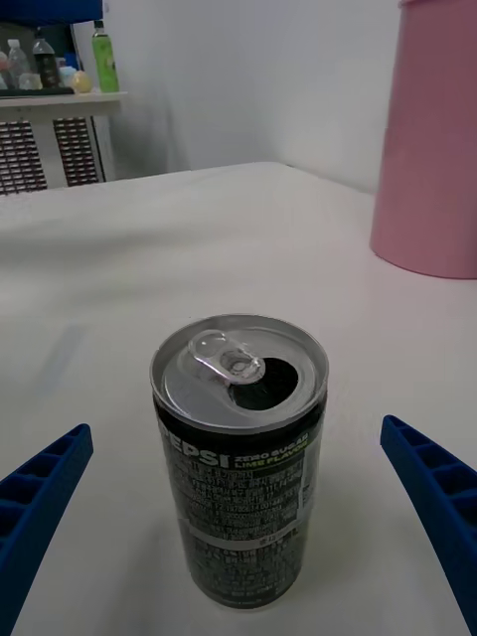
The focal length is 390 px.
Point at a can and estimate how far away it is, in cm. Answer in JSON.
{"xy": [239, 452], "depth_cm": 9.7}
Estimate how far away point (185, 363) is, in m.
0.116
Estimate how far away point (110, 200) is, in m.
0.637
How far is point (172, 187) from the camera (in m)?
0.697
